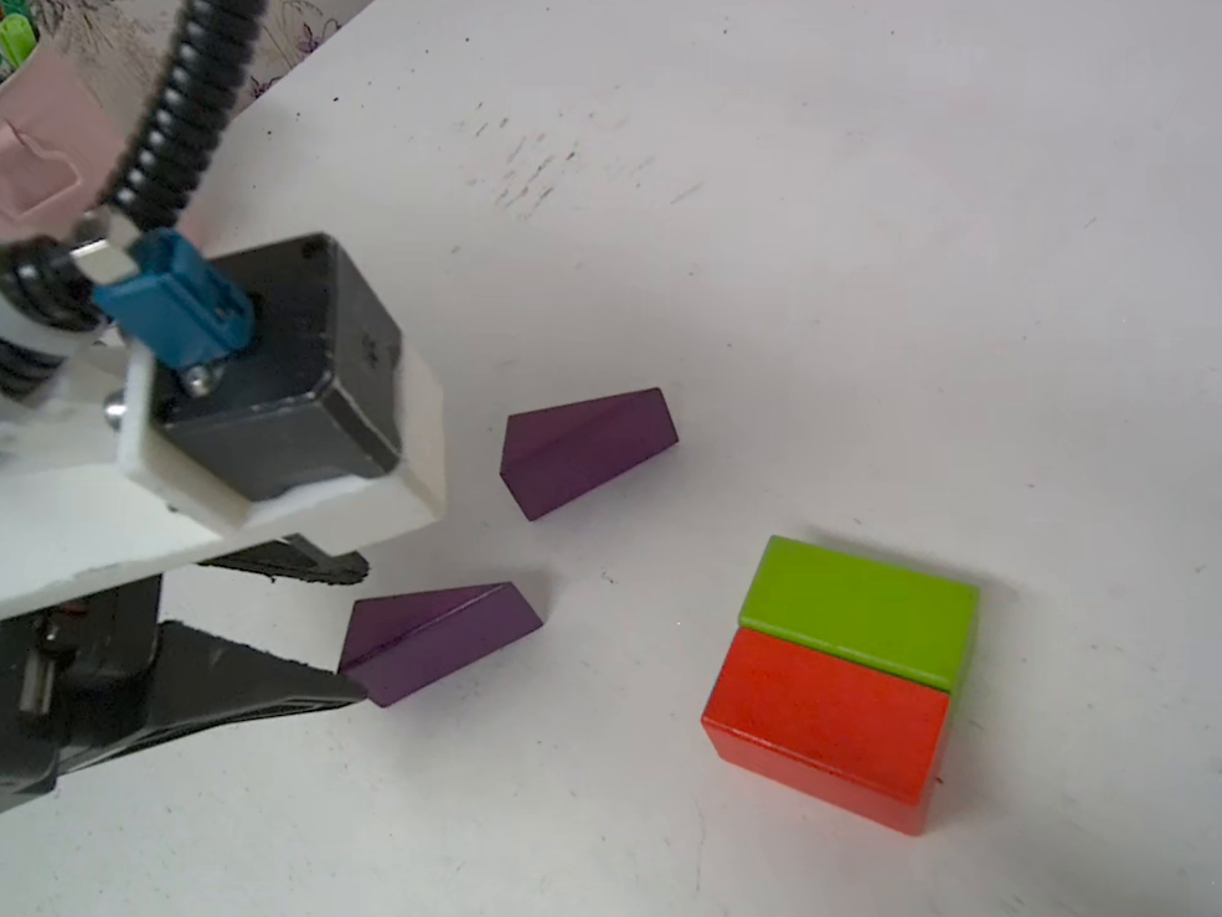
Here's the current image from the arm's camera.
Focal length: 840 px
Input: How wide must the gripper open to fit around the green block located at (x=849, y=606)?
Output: about 0.029 metres
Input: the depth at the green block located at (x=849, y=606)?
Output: about 0.235 metres
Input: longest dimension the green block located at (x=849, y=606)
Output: about 0.061 metres
